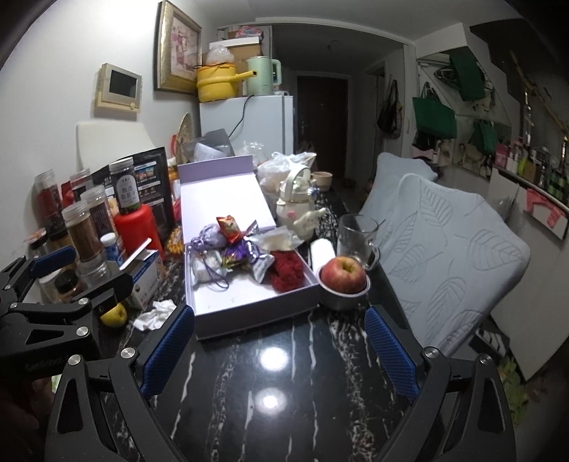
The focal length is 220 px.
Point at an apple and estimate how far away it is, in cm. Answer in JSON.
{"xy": [342, 275], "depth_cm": 33.4}
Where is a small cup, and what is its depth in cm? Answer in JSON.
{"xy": [323, 178], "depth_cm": 90.4}
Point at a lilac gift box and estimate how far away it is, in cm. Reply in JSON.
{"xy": [216, 188], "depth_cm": 57.6}
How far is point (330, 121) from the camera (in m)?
3.35
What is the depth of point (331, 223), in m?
0.68
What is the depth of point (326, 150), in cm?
363.6
